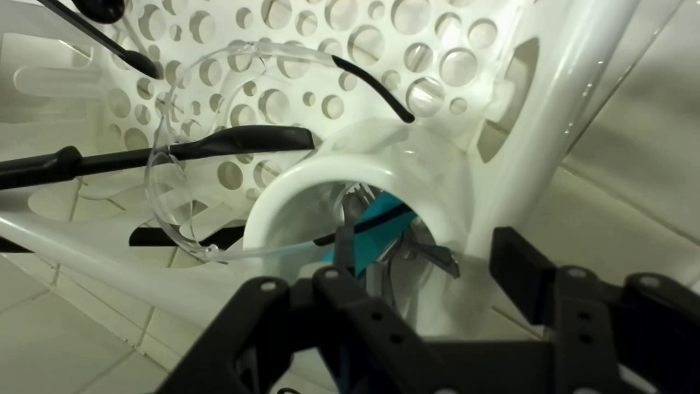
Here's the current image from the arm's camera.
> Depth of the spot at pixel (518, 44) from the viewer in mm?
About 225mm
> I need to know which of the spot at pixel (80, 185) and the cutlery holder at pixel (322, 166) is farther from the camera.
The spot at pixel (80, 185)
> Estimate, in the real 3D scene, the distance from the cutlery holder at pixel (322, 166) to the spot at pixel (216, 52). Give it in mm.
About 160mm
> Estimate the camera's range to the spot at pixel (216, 52). Give it in mm.
About 291mm
> How far is the spot at pixel (399, 67) from where the picture was taken in mm?
About 263mm
